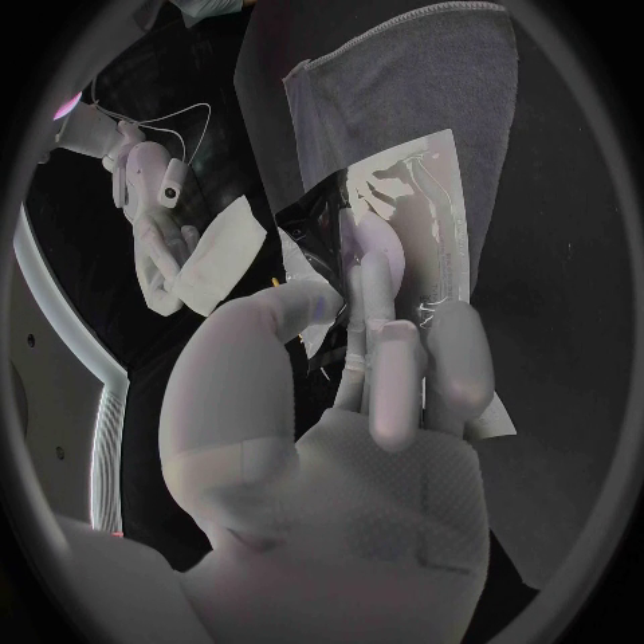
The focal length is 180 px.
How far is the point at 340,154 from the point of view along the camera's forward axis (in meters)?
0.174

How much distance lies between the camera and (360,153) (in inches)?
6.05

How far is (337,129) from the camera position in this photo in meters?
0.155

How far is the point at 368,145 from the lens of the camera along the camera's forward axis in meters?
0.141

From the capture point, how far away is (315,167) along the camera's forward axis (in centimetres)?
22.8

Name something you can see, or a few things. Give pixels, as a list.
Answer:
- packet [409, 256]

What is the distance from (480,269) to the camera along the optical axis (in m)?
0.103

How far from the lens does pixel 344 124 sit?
0.144 meters
